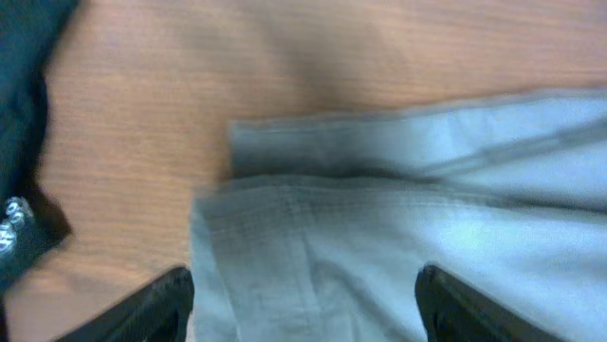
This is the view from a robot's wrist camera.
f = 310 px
**Question:** Gripper needs to go left or right to reach the grey cloth located at (469,194)?
**Answer:** The answer is right.

**Question:** Determine the axial distance between the fingertips and the grey cloth located at (469,194). Round it.
**Answer:** 11cm.

